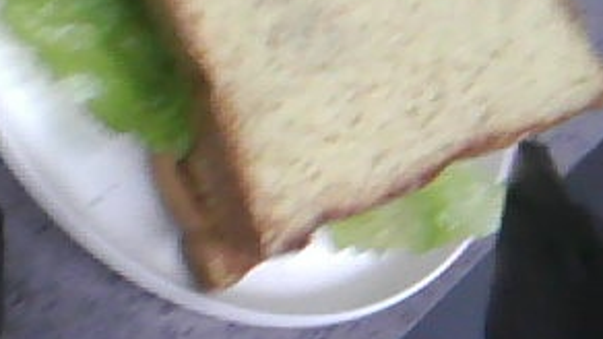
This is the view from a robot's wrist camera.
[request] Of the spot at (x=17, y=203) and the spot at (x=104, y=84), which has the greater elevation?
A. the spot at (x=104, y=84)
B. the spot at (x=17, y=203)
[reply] A
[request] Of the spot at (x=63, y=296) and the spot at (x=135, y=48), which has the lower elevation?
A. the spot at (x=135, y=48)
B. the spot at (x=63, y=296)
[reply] B
